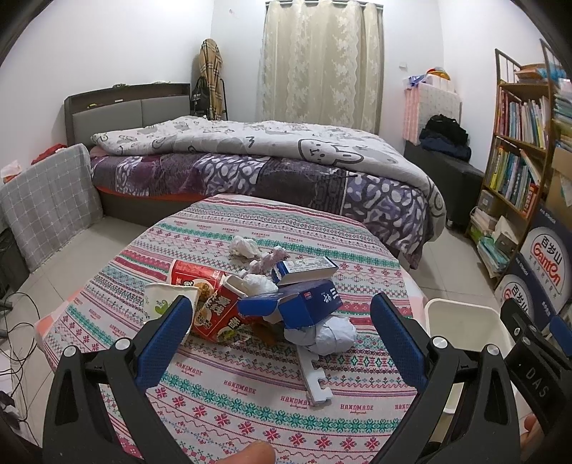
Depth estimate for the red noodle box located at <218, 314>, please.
25.4 cm
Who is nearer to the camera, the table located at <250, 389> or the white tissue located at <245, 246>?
the table
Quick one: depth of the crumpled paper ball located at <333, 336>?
23.3 cm
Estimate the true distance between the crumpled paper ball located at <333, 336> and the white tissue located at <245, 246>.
22.8 cm
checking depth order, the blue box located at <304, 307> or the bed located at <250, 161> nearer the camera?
the blue box
